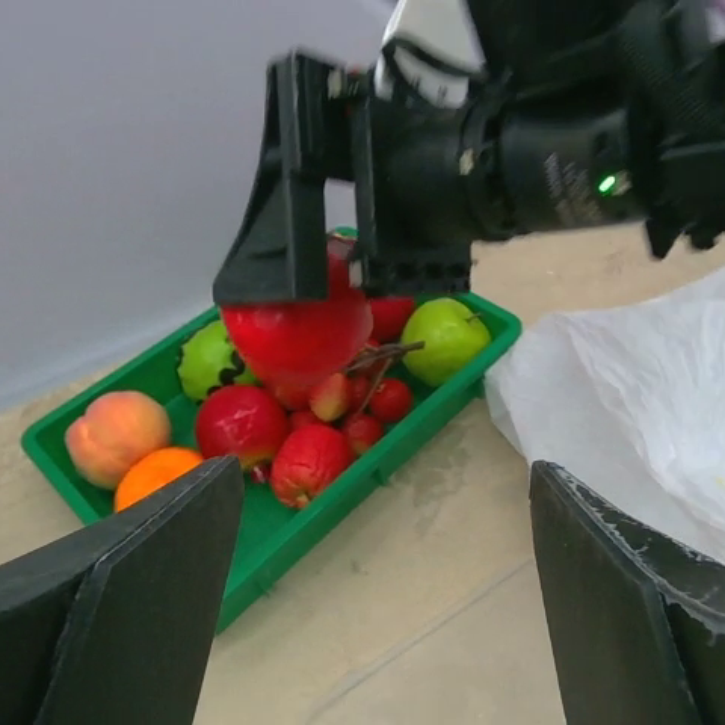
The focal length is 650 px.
In camera coordinates, the yellow-green apple has a depth of five hundred sixty millimetres.
Edge to edge, the yellow-green apple spans seventy-seven millimetres.
